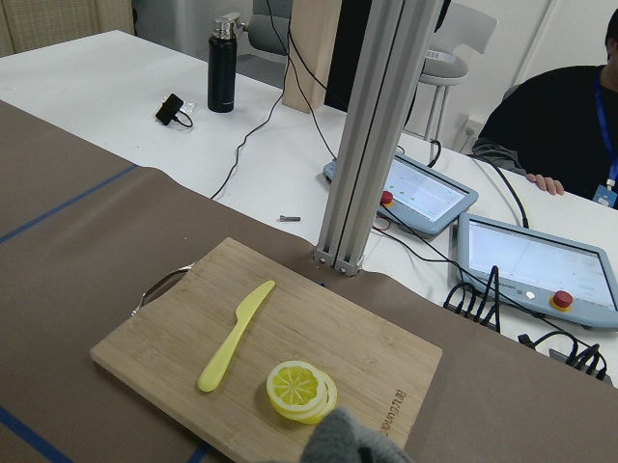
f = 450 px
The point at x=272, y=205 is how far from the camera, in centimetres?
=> 92.4
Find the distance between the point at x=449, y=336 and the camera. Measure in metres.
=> 0.582
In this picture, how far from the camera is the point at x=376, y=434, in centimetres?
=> 18.0
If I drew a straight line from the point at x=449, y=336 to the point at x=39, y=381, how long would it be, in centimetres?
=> 47.7
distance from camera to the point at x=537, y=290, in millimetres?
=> 788
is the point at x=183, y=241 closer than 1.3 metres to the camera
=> yes
